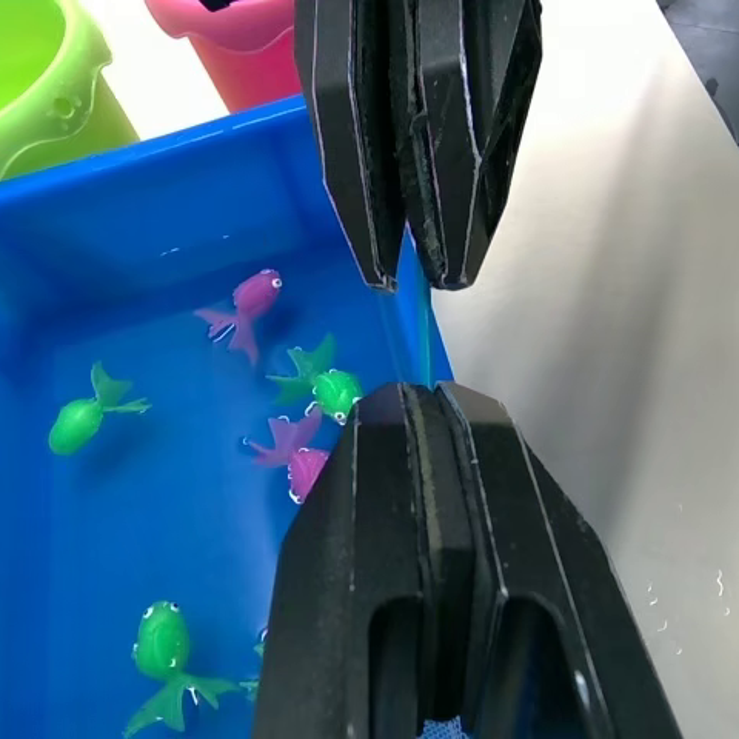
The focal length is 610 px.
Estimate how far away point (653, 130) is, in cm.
32.9
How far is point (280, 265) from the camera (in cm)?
26.3
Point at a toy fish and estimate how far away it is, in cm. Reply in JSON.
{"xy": [337, 388], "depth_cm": 21.9}
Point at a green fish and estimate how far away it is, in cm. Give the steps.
Location: (80, 416)
Edges: (74, 451), (125, 380)
Span in the image = √((125 − 74)² + (451 − 380)²) = 87 px
Actual span ≈ 3.5 cm
Distance from the camera = focal length × actual span ÷ span in the image = 610 × 3.5 ÷ 87 = 24.5 cm
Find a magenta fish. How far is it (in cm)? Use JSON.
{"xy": [290, 453], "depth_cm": 22.2}
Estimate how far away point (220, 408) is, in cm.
23.9
